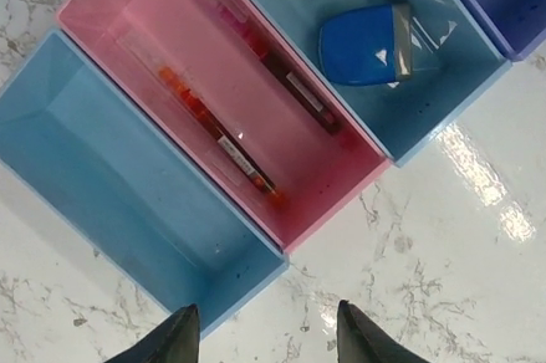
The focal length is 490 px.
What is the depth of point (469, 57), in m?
0.269
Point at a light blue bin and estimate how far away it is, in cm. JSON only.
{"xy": [61, 126], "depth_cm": 31.5}
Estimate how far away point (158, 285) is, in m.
0.291
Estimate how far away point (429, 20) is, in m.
0.276
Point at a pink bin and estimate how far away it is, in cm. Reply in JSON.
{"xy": [149, 13], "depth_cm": 29.3}
